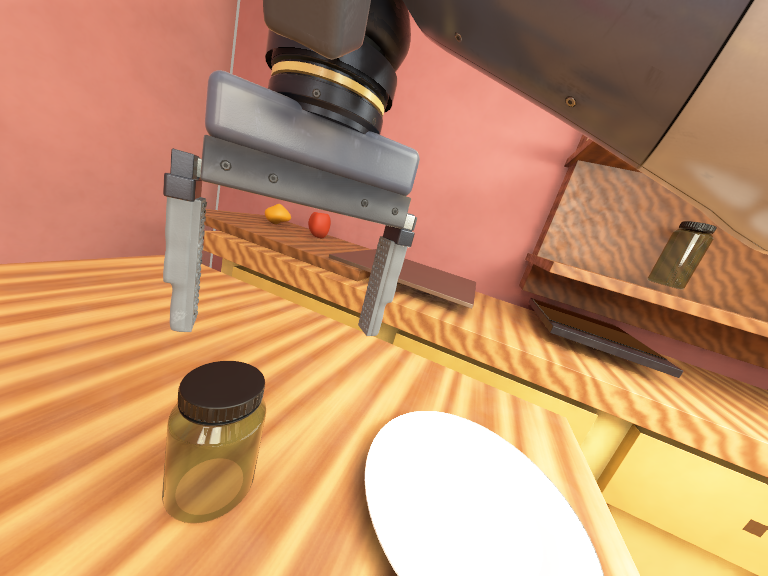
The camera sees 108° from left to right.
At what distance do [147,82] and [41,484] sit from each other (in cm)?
214.7

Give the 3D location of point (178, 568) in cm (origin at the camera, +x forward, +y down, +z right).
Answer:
(21.1, 21.4, -15.6)

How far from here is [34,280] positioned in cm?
51.6

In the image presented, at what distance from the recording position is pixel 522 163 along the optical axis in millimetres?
1304

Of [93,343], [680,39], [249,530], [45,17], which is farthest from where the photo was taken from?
[45,17]

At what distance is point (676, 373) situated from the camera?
0.797 m

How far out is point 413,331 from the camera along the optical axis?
879 mm

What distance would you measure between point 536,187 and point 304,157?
144.3 cm

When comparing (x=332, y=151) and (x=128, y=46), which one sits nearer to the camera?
(x=332, y=151)

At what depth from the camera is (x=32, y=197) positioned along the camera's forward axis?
1319 mm

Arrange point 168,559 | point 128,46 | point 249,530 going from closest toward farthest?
1. point 168,559
2. point 249,530
3. point 128,46

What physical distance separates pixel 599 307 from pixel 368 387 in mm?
1188

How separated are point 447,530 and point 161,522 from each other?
0.866ft

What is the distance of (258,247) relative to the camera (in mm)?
1072

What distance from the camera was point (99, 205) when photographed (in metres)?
1.553

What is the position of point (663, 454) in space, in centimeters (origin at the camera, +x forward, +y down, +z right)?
(72.0, 43.2, 72.6)

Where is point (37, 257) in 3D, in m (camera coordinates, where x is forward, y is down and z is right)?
(1.401, -0.154, -1.750)

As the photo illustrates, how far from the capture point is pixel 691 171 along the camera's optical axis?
8.0 centimetres

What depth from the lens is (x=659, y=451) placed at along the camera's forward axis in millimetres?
722

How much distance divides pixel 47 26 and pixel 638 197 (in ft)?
8.424

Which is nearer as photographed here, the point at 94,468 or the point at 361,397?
the point at 94,468

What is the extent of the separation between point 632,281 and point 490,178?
2.445 ft

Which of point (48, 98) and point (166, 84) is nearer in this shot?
point (48, 98)
